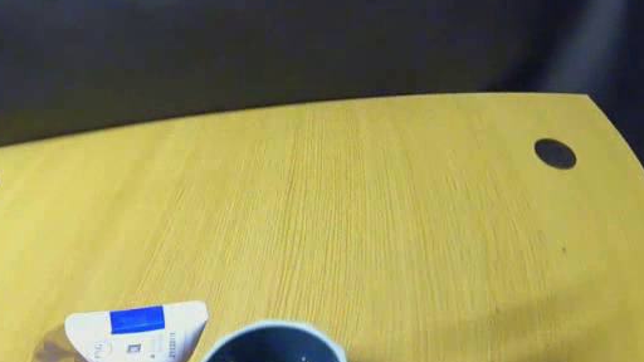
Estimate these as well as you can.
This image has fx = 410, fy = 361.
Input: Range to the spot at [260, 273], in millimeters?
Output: 345 millimeters
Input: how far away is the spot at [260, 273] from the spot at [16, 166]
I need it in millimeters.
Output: 555 millimeters
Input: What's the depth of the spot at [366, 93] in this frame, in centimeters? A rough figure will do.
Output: 57 centimeters
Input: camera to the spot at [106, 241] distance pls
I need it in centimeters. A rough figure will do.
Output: 39 centimeters
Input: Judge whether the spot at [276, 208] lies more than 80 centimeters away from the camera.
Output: No
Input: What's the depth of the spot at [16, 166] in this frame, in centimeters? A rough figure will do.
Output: 57 centimeters
